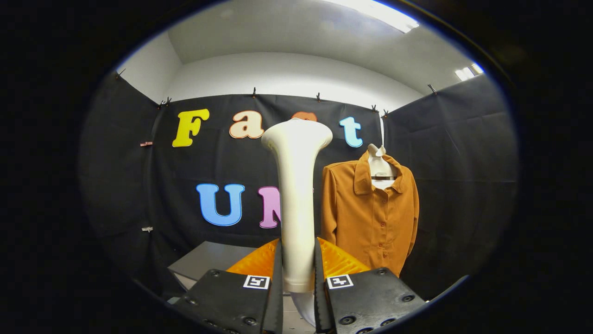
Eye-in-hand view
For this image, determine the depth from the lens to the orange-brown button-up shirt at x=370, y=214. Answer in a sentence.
It's roughly 45.7 centimetres from the lens.
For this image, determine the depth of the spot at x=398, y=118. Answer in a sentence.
It's roughly 104.6 centimetres from the lens.
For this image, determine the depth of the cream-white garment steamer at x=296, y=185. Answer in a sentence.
It's roughly 13.4 centimetres from the lens.
